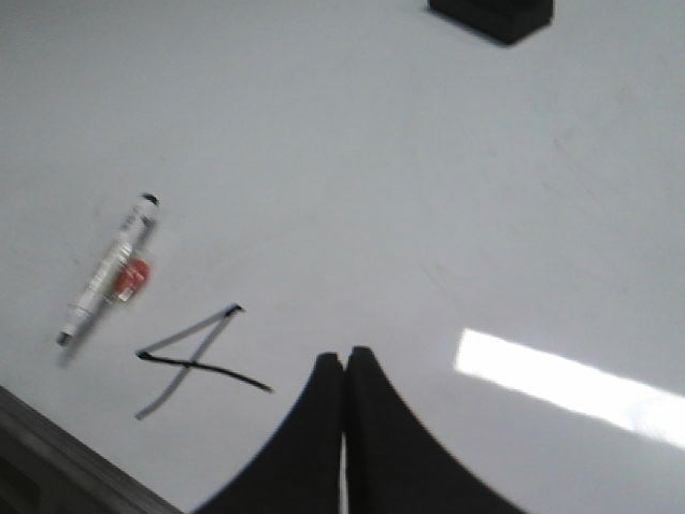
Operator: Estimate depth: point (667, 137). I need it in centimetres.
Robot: Depth: 36.0 cm.
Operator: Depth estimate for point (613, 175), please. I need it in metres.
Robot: Roughly 0.347 m from the viewpoint.
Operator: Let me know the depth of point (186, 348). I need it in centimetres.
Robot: Its depth is about 32.9 cm.
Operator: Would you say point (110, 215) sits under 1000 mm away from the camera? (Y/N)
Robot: Y
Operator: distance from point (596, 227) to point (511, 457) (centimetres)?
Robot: The distance is about 15.3 cm.
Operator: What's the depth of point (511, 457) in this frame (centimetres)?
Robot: About 25.6 cm from the camera.
